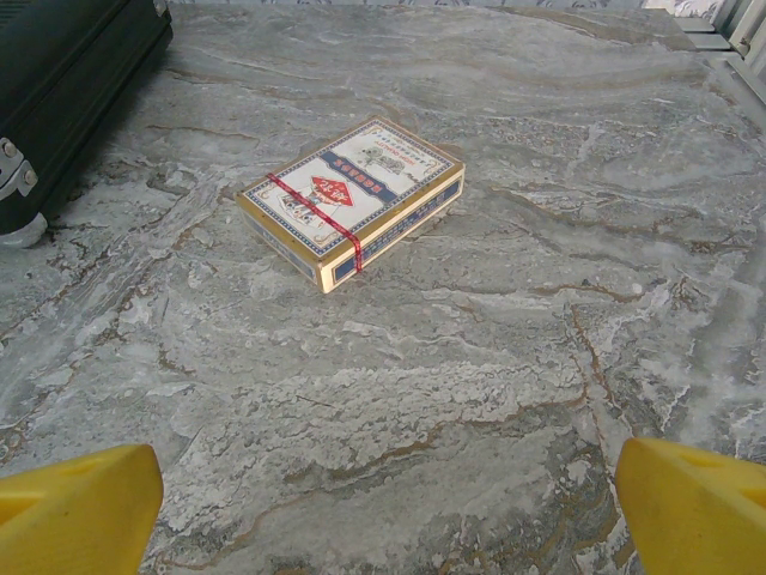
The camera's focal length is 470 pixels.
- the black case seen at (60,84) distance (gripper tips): 22 centimeters.
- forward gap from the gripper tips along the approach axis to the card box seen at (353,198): 13 centimeters.
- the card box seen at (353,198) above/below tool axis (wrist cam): Up: 2 centimeters.
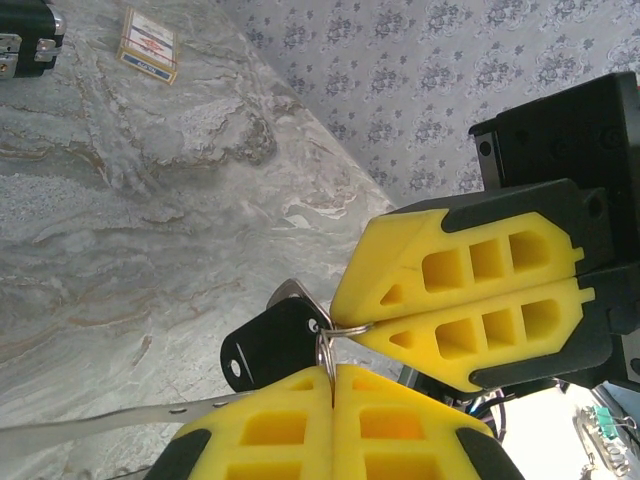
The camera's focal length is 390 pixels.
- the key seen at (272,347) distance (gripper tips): 2 centimeters.
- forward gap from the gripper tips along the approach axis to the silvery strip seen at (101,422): 9 centimeters.
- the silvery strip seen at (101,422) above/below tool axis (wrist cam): Down: 13 centimeters.
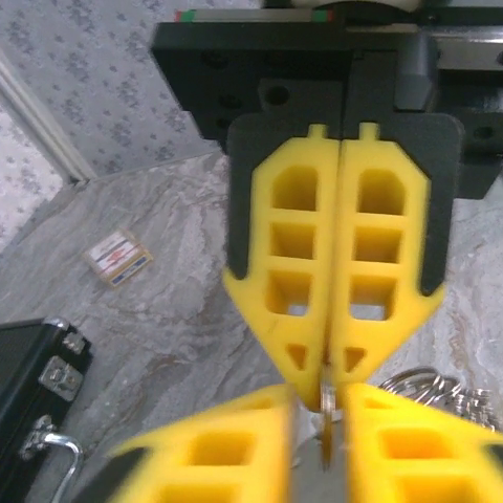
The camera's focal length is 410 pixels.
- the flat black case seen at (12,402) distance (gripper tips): 35 centimeters.
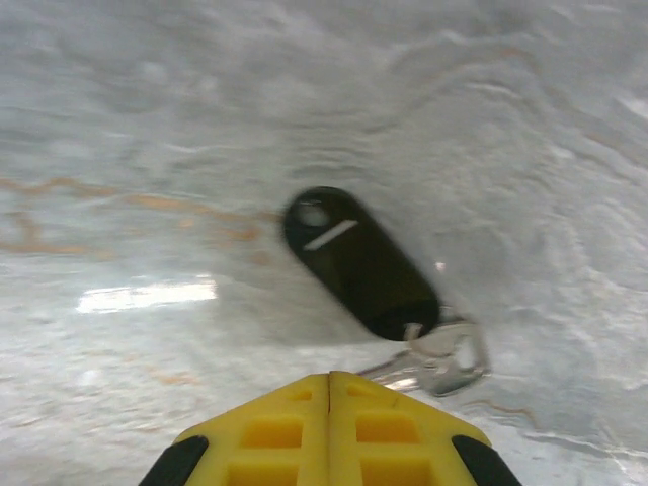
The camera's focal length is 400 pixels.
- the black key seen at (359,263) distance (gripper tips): 3 centimeters.
